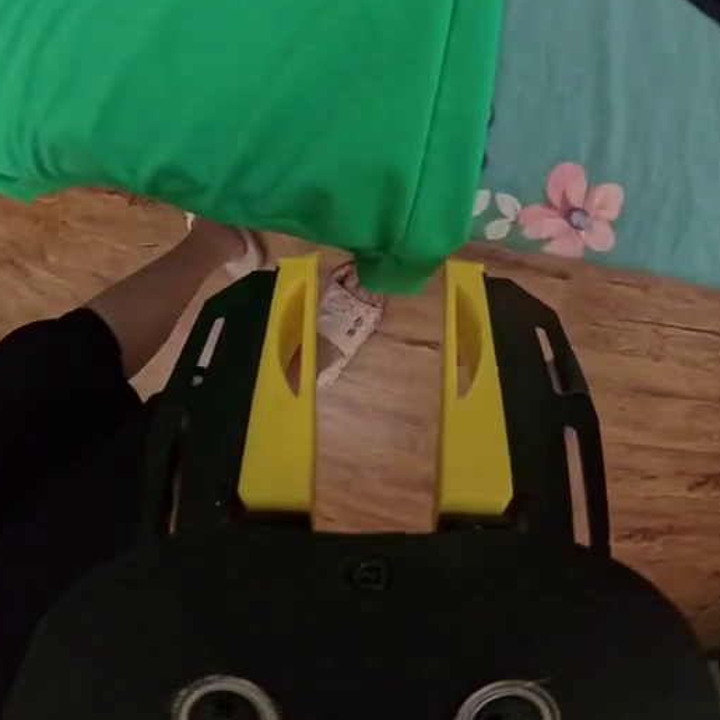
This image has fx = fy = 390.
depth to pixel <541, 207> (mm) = 146
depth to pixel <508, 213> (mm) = 154
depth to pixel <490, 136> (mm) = 138
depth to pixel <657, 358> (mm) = 671
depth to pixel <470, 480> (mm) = 69
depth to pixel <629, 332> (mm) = 666
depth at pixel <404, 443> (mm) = 910
